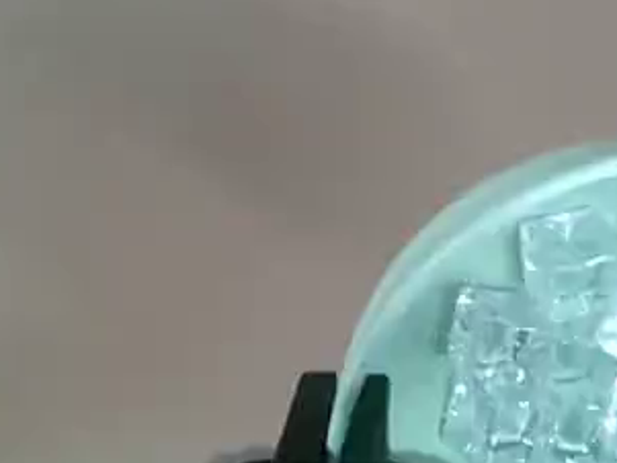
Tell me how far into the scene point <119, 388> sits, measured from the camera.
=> 52.6 centimetres
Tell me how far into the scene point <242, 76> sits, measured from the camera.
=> 46.4 centimetres
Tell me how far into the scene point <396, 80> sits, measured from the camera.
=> 43.8 centimetres
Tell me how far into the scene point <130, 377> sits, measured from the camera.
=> 52.3 centimetres
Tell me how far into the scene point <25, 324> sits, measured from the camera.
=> 53.9 centimetres
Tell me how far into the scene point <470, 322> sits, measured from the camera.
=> 18.5 centimetres
